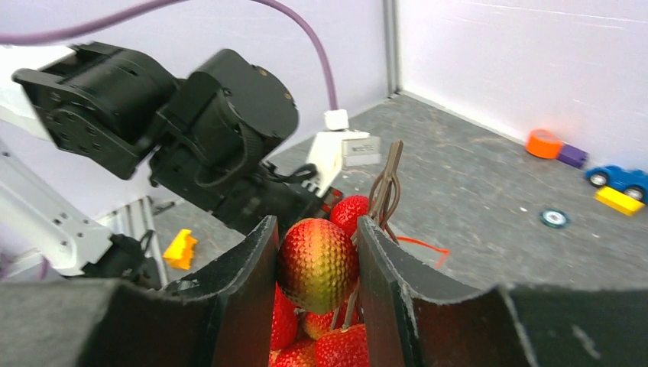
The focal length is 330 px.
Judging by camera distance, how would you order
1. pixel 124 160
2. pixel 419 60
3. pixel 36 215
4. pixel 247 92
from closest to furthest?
pixel 247 92 < pixel 124 160 < pixel 36 215 < pixel 419 60

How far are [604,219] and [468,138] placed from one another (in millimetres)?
283

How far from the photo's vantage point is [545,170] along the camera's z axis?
59.5 centimetres

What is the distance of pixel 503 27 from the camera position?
2.024ft

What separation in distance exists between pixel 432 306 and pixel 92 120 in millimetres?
235

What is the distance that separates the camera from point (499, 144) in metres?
0.67

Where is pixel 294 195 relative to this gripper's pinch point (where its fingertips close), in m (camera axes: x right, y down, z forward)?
(-0.022, -0.008, 0.128)

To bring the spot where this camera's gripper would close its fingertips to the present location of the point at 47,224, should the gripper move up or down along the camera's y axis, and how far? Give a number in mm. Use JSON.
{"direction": "down", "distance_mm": 29}

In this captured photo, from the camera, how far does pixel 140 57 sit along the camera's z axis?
240 mm

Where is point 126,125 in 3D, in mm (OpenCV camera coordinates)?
(-129, -39, 216)

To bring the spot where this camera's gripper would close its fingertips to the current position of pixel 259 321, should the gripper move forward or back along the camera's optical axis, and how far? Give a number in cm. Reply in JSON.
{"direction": "back", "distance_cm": 5.5}

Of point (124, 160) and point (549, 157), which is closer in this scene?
point (124, 160)

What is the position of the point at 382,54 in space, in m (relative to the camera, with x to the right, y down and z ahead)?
(0.164, -0.355, 0.901)

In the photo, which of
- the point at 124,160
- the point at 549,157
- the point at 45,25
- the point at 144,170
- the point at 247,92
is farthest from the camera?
the point at 144,170

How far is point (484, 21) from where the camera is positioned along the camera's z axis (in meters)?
0.64

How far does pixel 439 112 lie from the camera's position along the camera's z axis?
2.632ft

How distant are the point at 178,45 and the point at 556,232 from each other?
736 mm

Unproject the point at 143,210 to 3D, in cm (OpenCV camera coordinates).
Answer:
(-39.6, 5.8, 72.7)

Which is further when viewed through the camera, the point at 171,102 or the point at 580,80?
the point at 580,80

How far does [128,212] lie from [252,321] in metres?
0.77

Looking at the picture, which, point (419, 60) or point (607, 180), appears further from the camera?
point (419, 60)

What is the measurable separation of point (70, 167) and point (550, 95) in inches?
36.79

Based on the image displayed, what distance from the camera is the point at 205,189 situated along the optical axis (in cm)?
24.0

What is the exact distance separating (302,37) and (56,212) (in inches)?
23.40

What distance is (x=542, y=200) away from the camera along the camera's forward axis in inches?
21.49

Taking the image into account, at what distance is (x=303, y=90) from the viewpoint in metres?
0.83

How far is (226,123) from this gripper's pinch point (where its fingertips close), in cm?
8.9
